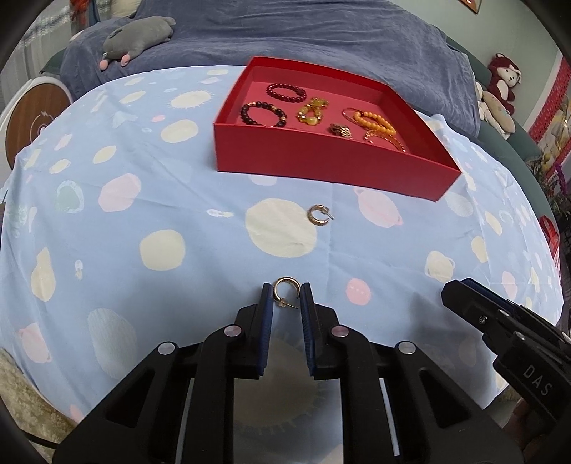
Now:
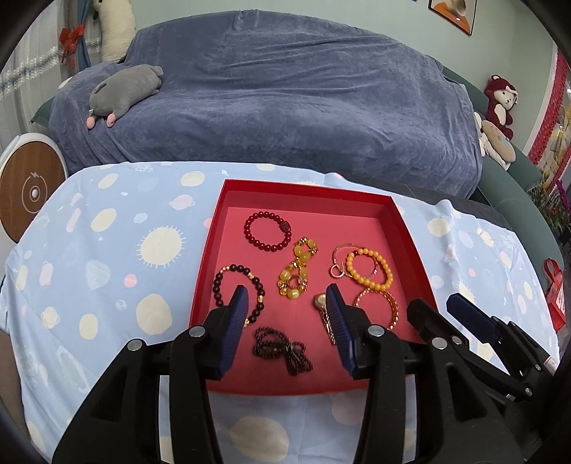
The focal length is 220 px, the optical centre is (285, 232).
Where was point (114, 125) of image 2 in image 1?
[128, 64]
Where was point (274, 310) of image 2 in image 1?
[295, 128]
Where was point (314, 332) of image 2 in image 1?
hidden
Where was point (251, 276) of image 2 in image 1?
[273, 108]
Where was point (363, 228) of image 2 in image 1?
[367, 106]
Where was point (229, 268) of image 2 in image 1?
[255, 104]
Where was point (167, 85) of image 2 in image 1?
[178, 34]
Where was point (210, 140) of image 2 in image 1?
hidden
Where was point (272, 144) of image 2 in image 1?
hidden
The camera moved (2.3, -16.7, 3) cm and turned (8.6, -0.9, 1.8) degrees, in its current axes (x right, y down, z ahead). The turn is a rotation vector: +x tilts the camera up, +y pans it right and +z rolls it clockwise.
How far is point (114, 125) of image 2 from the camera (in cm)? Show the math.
Same point in image 1: (128, 64)
Lens distortion: too large to triangulate
Depth: about 62.9 cm
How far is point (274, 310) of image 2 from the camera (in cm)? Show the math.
Same point in image 1: (295, 128)
Lens distortion: too large to triangulate
Depth: about 22.1 cm
